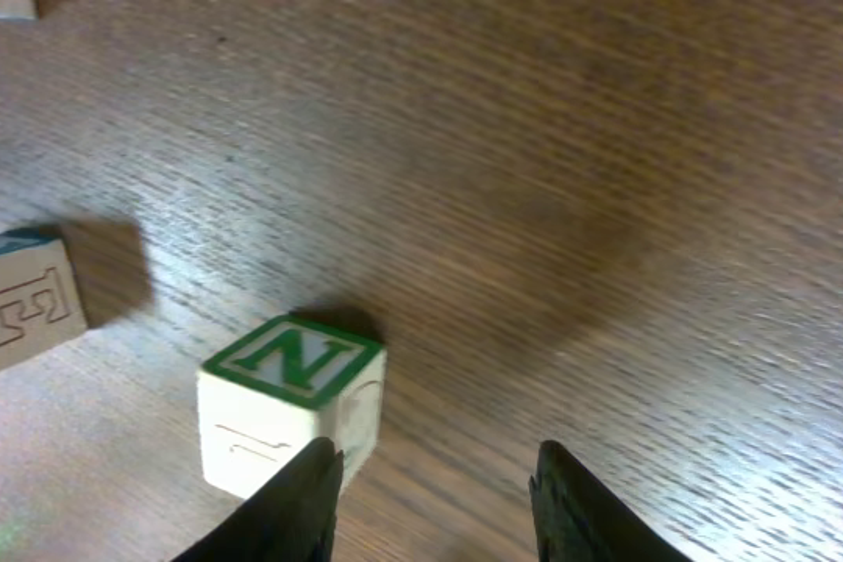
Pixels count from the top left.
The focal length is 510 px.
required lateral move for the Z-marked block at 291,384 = left
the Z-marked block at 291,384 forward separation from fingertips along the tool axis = 1.2 cm
